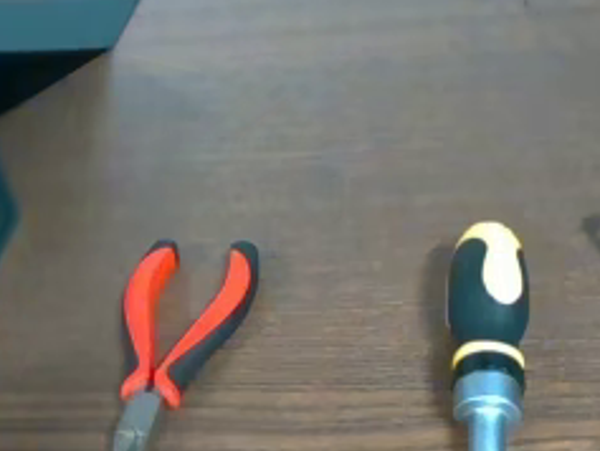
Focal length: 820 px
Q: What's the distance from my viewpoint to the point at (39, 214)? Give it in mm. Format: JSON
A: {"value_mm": 395}
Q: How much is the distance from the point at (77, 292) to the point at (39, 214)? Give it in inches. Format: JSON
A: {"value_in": 2.5}
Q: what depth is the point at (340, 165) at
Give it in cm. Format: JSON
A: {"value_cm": 40.1}
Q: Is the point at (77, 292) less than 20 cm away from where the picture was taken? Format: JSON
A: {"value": false}
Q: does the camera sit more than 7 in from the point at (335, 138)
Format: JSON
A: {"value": true}
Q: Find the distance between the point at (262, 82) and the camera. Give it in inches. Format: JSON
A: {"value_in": 18.6}
